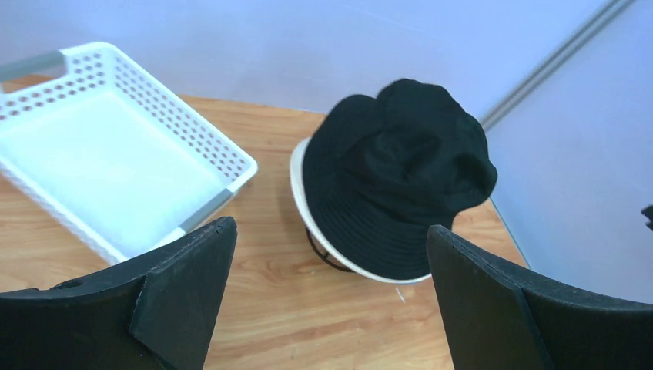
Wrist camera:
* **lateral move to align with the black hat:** right: 63 millimetres
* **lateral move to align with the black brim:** right: 49 millimetres
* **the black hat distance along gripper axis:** 148 millimetres
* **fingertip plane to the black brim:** 114 millimetres
